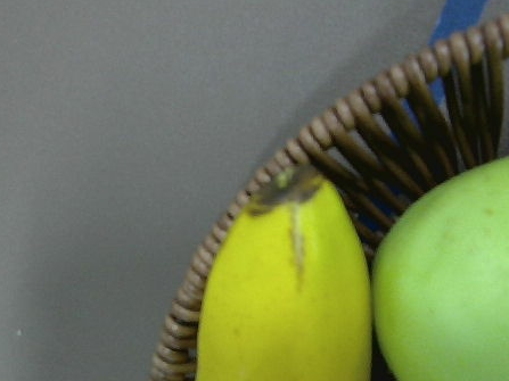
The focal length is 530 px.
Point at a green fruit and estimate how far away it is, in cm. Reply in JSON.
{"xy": [491, 270], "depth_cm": 8.9}
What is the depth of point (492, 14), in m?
0.14
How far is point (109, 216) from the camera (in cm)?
17.8
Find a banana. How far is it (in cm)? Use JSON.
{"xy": [284, 344], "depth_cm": 9.5}
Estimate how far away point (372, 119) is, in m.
0.12
